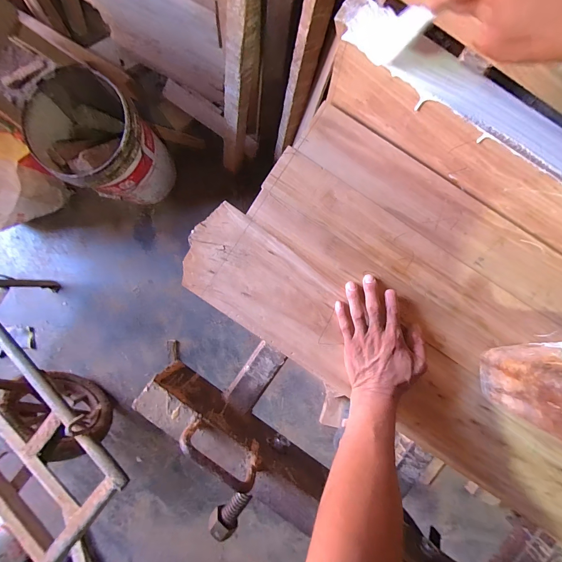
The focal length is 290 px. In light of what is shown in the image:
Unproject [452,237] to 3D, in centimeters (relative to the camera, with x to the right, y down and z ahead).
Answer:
(26.8, -6.7, 45.4)

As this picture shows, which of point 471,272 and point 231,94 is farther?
point 231,94

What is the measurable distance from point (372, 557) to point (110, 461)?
2.437 feet

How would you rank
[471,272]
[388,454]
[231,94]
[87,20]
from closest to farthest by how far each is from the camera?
[388,454] → [471,272] → [231,94] → [87,20]

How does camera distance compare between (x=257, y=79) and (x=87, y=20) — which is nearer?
(x=257, y=79)

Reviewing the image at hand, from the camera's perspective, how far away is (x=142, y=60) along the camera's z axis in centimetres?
112.6

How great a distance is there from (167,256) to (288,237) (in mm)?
900

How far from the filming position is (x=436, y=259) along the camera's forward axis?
45.3 centimetres

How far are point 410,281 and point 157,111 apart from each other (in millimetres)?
1151

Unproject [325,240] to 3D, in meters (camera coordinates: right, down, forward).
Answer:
(0.070, -0.063, 0.460)

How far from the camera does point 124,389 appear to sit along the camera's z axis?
4.015 feet

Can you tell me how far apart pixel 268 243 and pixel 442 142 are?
0.281m

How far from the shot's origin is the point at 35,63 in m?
1.134

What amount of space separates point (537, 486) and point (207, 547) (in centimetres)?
136.6

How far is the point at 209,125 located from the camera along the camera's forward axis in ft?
3.660

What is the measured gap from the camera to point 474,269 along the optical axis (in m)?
0.452

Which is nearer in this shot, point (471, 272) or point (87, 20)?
point (471, 272)

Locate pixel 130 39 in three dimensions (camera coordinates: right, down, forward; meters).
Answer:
(-0.543, -0.869, 1.063)

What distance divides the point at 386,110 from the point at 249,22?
523 millimetres

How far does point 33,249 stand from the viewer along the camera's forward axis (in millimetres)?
1238

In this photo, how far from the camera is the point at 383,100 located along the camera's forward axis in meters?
0.398

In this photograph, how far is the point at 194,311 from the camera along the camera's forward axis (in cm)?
120.1

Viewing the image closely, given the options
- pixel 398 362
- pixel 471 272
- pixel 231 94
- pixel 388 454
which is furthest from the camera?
pixel 231 94
